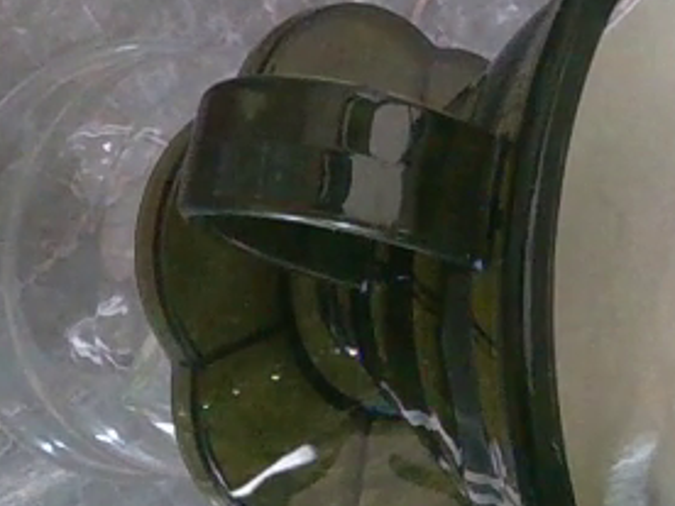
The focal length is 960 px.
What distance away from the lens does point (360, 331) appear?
14.8cm

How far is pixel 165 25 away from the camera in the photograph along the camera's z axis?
0.257 metres

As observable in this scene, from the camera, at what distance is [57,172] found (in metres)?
0.237

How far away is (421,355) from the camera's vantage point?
0.115 meters

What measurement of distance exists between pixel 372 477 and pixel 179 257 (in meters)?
0.054

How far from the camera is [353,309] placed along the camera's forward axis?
14.8cm

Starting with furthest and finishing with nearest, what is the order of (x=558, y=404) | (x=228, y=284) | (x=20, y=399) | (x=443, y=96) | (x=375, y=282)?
(x=20, y=399)
(x=443, y=96)
(x=228, y=284)
(x=375, y=282)
(x=558, y=404)

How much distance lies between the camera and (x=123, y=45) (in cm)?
24.8

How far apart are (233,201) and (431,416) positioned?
4.8 cm

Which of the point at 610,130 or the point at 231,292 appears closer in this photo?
the point at 610,130

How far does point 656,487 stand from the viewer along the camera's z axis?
91 millimetres

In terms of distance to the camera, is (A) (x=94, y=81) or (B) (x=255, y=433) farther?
(A) (x=94, y=81)

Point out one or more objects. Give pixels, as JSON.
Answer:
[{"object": "dark green dripper", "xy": [321, 299]}]

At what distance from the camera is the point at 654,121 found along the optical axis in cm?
9.2

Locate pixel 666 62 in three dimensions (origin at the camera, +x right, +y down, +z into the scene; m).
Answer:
(0.031, -0.018, 0.093)

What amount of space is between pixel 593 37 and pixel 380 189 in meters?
0.024

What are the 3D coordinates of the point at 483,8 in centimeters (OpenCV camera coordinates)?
(5.2, -8.8, 34.2)

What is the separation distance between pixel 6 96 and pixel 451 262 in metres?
0.164
